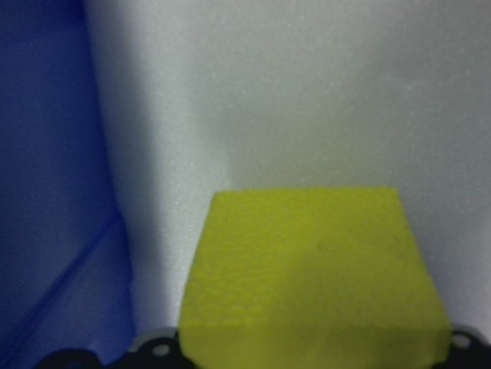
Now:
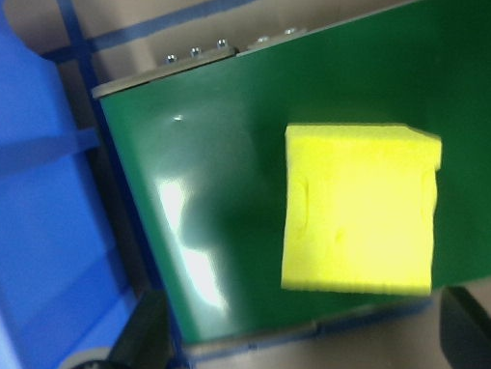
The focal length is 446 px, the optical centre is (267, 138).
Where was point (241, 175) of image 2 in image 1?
out of view
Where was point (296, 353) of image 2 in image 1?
out of view
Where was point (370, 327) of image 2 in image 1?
out of view
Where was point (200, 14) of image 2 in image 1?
out of view
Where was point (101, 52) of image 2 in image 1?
out of view
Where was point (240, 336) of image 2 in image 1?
out of view
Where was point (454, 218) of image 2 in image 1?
out of view
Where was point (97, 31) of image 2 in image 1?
out of view
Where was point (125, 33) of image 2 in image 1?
out of view
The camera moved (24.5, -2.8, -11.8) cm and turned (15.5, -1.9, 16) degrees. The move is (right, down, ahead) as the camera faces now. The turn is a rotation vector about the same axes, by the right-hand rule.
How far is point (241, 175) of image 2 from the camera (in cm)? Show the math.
Same point in image 1: out of view, so can't triangulate
Depth by eye ~ 23.2 cm
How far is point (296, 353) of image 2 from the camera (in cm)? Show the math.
Same point in image 1: out of view, so can't triangulate
Depth by eye ~ 32.2 cm
